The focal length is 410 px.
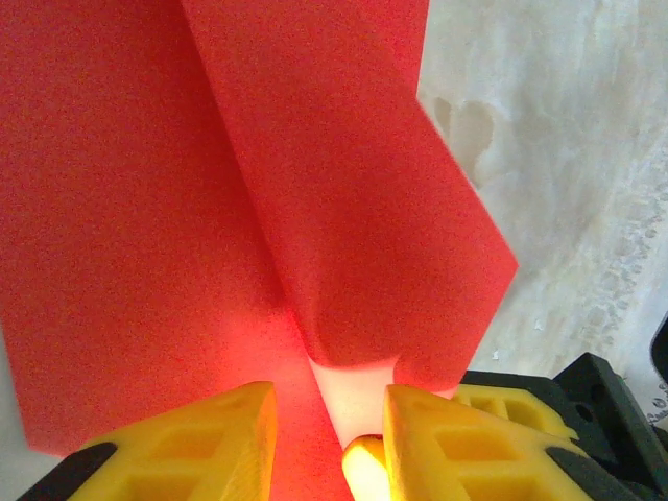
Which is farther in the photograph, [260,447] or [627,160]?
[627,160]

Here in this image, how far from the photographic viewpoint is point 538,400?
0.126m

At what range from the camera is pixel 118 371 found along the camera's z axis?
83 millimetres

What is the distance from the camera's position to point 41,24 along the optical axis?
6.0 centimetres

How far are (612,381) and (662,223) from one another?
1.329 feet

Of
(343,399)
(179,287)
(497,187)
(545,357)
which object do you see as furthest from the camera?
(545,357)

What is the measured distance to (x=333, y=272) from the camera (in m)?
0.100

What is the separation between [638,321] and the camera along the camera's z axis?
1.708 ft

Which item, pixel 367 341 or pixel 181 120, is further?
pixel 367 341

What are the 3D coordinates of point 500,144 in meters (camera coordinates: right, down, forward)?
(0.067, -0.042, 0.158)

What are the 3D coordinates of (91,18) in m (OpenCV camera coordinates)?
(-0.037, -0.037, 0.064)

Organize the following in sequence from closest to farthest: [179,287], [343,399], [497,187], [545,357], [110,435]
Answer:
[110,435]
[179,287]
[343,399]
[497,187]
[545,357]

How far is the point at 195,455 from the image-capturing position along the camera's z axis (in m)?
0.071

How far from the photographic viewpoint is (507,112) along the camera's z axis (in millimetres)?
155

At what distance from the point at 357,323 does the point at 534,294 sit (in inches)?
6.73

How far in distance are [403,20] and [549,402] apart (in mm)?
120

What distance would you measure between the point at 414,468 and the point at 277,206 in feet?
0.191

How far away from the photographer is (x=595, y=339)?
37.7 centimetres

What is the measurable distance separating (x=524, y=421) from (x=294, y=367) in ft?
0.238

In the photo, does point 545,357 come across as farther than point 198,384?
Yes

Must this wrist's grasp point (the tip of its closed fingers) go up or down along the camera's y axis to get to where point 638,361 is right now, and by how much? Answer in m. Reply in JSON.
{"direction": "down", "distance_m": 0.126}

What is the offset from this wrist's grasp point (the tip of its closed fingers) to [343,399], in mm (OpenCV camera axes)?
(4, 4, 15)

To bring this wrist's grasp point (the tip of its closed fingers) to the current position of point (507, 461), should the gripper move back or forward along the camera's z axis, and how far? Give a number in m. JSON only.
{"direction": "back", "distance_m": 0.034}

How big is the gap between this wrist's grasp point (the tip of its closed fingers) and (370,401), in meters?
0.021

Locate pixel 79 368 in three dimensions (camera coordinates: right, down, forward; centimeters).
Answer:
(-4.7, 2.2, 7.7)

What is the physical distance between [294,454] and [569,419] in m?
0.084

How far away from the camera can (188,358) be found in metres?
0.094
